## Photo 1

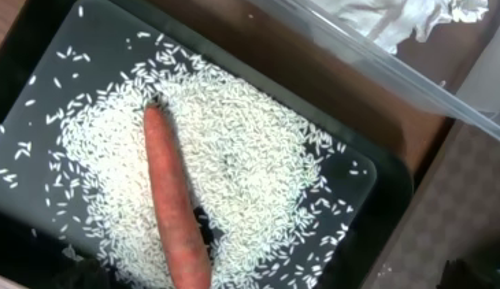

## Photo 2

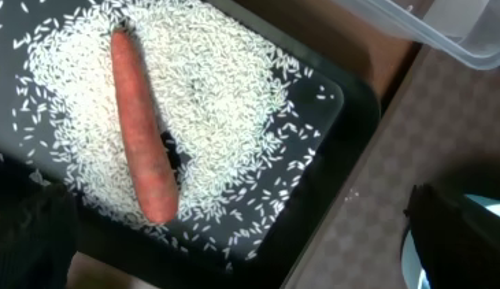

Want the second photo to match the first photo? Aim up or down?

Up

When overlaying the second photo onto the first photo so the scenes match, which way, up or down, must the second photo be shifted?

Down

